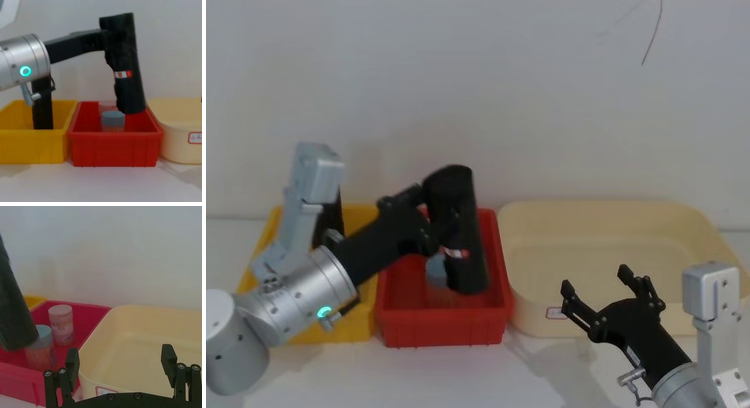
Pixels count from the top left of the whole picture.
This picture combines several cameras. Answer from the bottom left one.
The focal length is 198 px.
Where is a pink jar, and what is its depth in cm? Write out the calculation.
Location: (61, 322)
Edges: (59, 304), (64, 345)
Span in pixels = √((64 − 59)² + (345 − 304)²) = 41 px
True span ≈ 8.8 cm
Distance = focal length × true span ÷ span in pixels = 198 × 8.8 ÷ 41 = 42.5 cm
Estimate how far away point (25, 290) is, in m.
0.58
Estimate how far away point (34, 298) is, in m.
0.52
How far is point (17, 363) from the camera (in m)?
0.38
